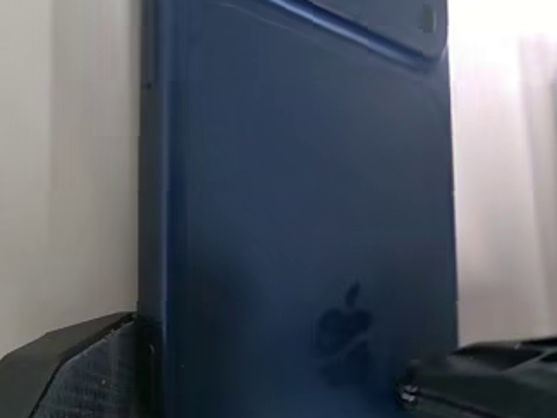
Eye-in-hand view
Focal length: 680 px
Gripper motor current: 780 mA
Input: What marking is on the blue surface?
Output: It has a dark apple-shaped logo with a bite taken out.
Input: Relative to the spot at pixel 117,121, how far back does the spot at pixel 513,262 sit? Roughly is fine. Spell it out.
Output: three inches
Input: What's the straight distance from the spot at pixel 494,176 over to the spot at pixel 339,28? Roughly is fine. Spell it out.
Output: three inches
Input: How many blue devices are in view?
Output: There is one blue device.
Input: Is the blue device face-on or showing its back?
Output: showing its back
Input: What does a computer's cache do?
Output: It keeps often-used data close at hand so it can be fetched faster.
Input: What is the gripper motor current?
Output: 780 mA
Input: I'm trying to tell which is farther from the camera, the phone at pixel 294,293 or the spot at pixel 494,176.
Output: the spot at pixel 494,176
